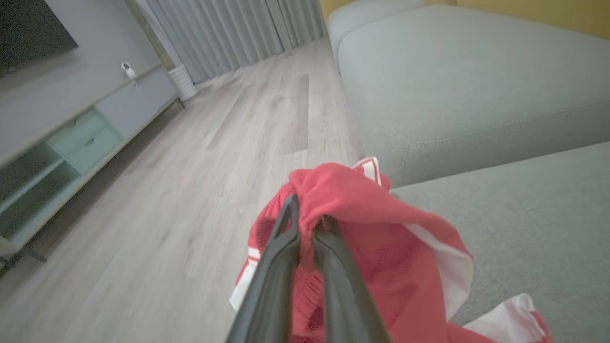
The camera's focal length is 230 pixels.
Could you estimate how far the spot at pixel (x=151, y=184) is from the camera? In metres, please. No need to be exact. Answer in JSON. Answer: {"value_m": 1.5}
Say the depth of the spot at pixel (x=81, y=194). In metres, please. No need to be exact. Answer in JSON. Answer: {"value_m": 1.7}
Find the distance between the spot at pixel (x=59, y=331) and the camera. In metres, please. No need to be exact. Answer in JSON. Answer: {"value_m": 0.8}
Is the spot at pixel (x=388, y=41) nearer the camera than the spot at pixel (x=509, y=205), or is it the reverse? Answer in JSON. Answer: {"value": "spot at pixel (x=509, y=205)"}
